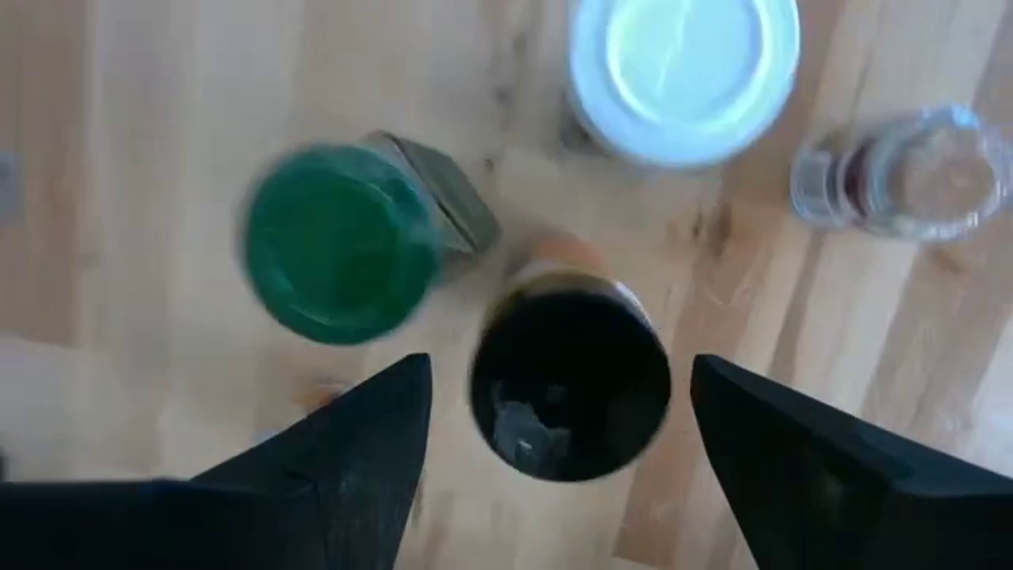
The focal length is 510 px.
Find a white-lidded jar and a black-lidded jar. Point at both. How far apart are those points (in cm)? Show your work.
White-lidded jar: at (684, 72), depth ≈ 10.3 cm
Black-lidded jar: at (570, 388), depth ≈ 10.8 cm
Gap in the image plane ≈ 6.9 cm
Depth gap = 10.8 - 10.3 = 0.5 cm
Distance = √(gap in the image plane² + depth gap²) = √(6.9² + 0.5²) = 6.9 cm
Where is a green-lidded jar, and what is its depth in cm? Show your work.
Pixel: (341, 238)
Opposite edges: (290, 153), (418, 304)
Size in the image = √((418 - 290)² + (304 - 153)²) = 198 px
True size ≈ 4.2 cm
Distance = focal length · true size / size in the image = 510 · 4.2 / 198 = 10.8 cm
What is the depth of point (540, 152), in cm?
20.9
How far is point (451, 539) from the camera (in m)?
0.245
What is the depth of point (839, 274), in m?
0.211
